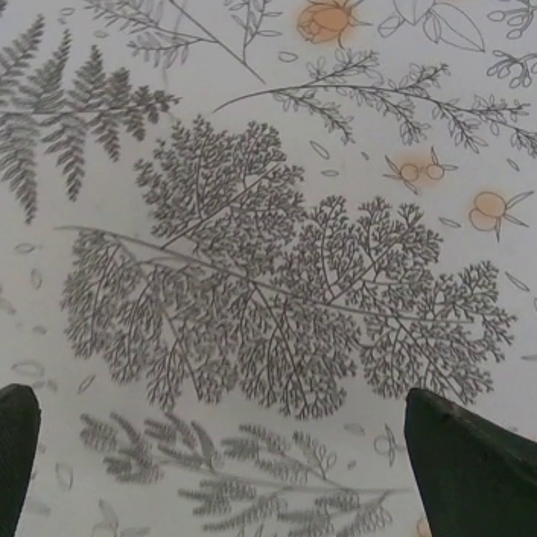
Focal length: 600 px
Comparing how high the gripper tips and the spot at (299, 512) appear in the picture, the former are higher.
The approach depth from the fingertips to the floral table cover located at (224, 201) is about 9.2 cm.
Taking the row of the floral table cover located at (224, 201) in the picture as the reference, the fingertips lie below it.
